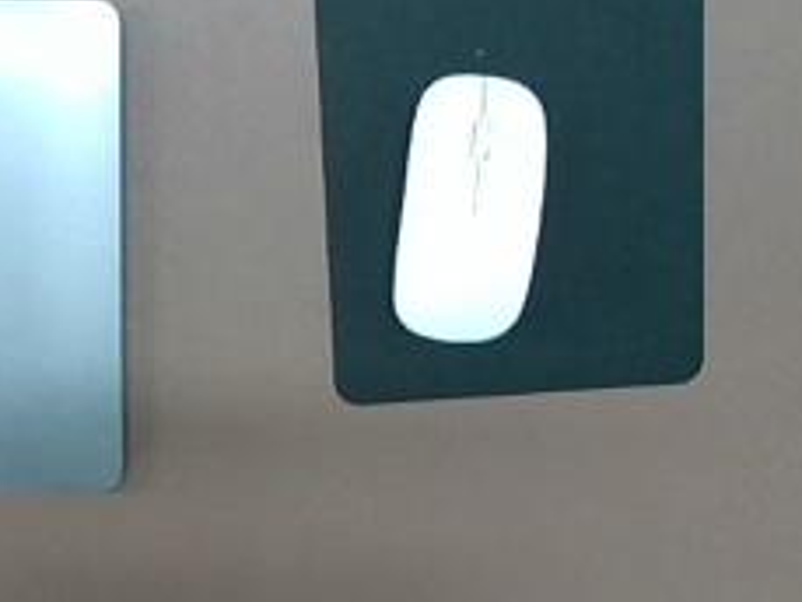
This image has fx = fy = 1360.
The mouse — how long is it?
114 millimeters

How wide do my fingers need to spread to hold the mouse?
59 millimeters

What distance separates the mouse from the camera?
586 millimeters

